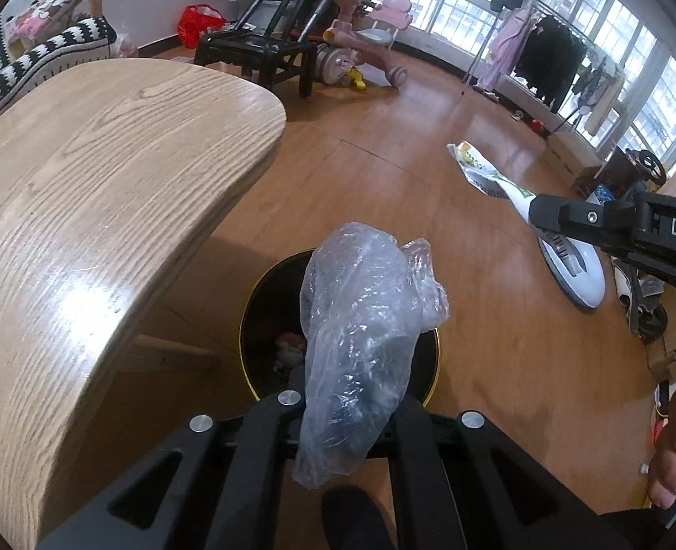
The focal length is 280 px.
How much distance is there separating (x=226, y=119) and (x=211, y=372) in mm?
462

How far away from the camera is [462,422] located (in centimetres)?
6.7

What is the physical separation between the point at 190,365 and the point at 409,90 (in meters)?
1.87

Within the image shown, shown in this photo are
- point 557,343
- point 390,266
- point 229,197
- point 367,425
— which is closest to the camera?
point 367,425

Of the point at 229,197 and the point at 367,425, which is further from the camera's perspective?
the point at 229,197

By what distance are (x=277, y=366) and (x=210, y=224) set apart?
40.2cm

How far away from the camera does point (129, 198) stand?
0.380ft

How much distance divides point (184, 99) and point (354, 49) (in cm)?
144.8

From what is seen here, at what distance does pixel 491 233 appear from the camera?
3.002 feet

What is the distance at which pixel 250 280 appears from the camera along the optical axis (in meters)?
0.59

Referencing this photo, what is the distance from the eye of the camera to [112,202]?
11.1 cm

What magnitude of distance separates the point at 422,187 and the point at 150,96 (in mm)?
901

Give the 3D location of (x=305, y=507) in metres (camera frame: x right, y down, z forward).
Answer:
(-0.057, 0.435, 0.391)

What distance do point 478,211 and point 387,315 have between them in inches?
41.37

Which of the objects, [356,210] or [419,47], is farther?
[419,47]

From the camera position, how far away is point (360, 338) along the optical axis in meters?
0.08

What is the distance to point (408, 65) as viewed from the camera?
76.20 inches

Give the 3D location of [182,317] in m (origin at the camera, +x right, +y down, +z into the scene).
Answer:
(-0.318, 0.089, 0.510)

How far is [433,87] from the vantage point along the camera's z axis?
1719 millimetres

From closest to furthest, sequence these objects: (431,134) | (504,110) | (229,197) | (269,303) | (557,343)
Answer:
(229,197) < (269,303) < (557,343) < (431,134) < (504,110)

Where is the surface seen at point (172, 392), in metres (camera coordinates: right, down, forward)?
(-0.314, 0.225, 0.437)

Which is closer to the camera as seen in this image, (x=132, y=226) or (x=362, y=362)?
(x=362, y=362)

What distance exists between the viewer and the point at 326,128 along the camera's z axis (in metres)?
0.97
